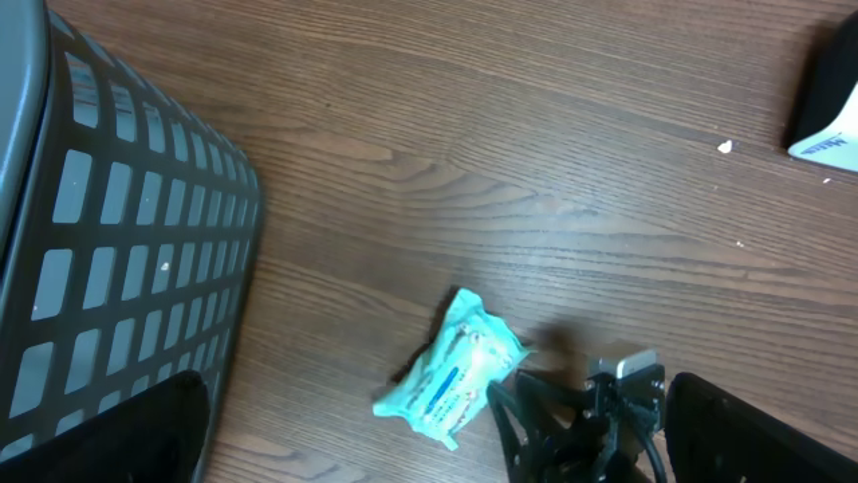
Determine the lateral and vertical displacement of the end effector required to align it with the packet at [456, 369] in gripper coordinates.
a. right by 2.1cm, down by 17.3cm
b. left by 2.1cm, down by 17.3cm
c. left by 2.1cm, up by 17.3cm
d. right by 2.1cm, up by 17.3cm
a.
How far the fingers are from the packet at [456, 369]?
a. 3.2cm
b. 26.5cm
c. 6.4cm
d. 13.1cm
b.
